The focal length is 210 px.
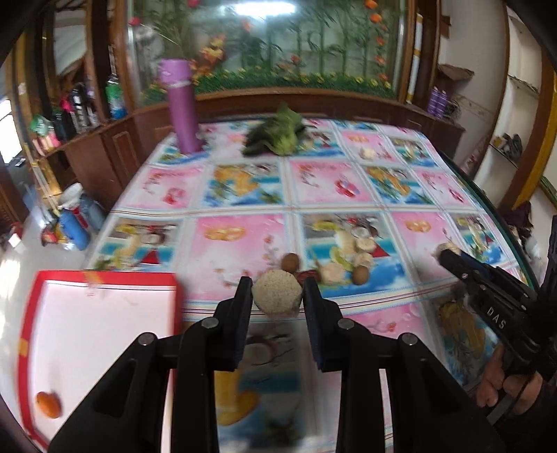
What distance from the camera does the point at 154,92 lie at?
3.144 ft

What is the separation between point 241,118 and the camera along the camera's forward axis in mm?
575

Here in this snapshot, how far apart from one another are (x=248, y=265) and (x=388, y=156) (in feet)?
1.371

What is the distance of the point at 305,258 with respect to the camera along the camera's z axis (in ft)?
0.807

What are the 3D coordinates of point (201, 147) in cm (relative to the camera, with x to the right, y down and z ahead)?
(-17.1, -18.7, 44.5)

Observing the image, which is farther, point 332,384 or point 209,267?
point 209,267

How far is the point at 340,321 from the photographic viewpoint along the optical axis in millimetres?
78

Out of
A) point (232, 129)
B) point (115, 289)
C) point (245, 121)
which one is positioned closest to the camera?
point (115, 289)

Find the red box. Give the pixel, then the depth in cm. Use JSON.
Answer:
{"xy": [104, 278], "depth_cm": 17.8}

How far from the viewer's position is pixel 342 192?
0.332 m

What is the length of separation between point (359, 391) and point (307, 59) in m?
1.418

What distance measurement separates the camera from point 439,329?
0.171m

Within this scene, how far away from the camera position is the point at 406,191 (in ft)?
1.134

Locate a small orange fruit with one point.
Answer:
[48,404]

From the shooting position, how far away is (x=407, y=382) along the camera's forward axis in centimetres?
4.5

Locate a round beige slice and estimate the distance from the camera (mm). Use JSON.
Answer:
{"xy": [276, 294], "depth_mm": 109}

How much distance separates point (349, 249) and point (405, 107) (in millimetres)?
1414

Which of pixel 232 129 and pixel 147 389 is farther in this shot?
pixel 232 129

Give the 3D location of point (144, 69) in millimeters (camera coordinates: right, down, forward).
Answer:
(-808, -985, 848)

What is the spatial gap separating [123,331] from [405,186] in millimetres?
491
